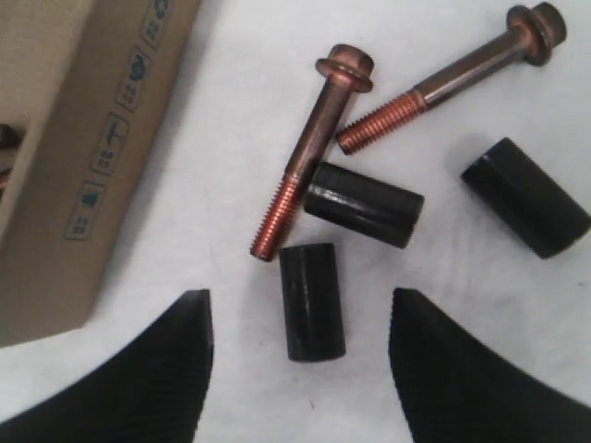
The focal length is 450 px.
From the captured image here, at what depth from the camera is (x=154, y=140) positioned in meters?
0.172

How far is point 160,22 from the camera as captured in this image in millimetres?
153

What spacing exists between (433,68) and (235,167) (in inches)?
3.05

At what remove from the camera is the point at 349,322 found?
0.500ft

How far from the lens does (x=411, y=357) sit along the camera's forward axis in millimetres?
101

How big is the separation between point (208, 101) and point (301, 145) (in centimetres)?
4.4

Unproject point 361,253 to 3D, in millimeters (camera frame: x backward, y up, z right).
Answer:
(-155, -18, 22)

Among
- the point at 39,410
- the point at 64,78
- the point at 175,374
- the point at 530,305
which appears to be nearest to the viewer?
the point at 39,410

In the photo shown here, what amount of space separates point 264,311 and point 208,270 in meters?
0.025

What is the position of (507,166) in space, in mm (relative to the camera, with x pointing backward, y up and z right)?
(-135, 10, 62)

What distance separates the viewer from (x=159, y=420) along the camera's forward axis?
3.11 inches

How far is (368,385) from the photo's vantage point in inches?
5.89

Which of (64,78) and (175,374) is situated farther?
(64,78)

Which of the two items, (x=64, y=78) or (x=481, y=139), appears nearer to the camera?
(x=64, y=78)

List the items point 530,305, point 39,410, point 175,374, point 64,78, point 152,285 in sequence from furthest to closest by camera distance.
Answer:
point 152,285 > point 530,305 > point 64,78 > point 175,374 > point 39,410

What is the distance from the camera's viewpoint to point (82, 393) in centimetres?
7.2

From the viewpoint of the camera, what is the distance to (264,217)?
0.514ft

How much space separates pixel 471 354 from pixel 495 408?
0.017 m

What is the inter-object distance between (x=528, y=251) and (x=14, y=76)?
0.201 meters

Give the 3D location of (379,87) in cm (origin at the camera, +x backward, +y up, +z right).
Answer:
(-16.1, 4.0, 2.9)

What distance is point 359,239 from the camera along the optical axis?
155 mm

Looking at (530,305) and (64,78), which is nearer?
(64,78)

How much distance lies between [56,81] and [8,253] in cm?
4.7
